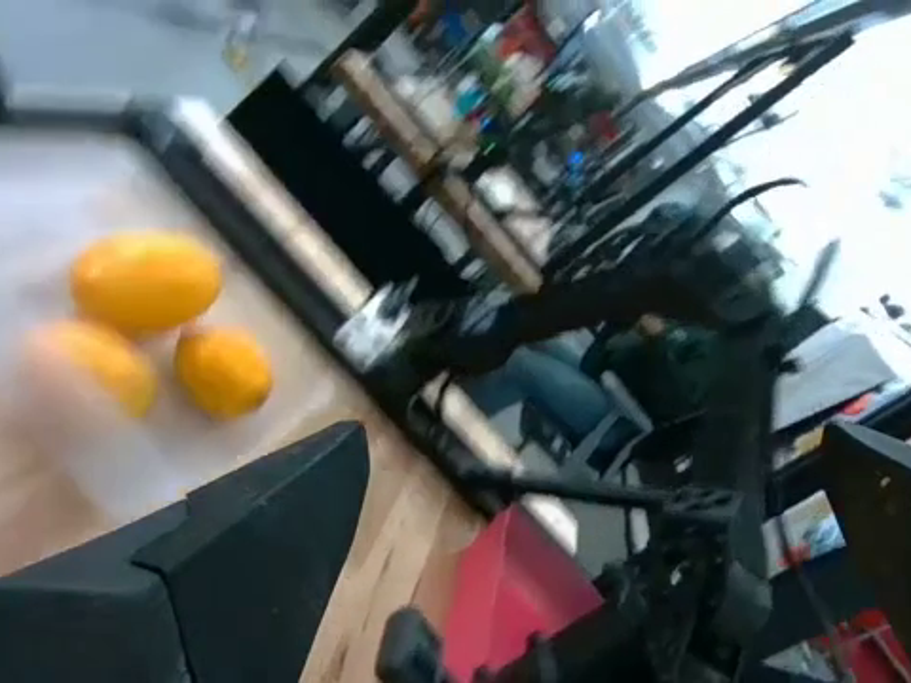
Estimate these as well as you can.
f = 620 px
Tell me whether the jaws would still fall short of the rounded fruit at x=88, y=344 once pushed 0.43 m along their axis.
No
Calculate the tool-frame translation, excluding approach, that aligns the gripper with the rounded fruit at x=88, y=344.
Left 0.282 m, down 0.067 m
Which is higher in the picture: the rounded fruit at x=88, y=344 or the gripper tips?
The rounded fruit at x=88, y=344
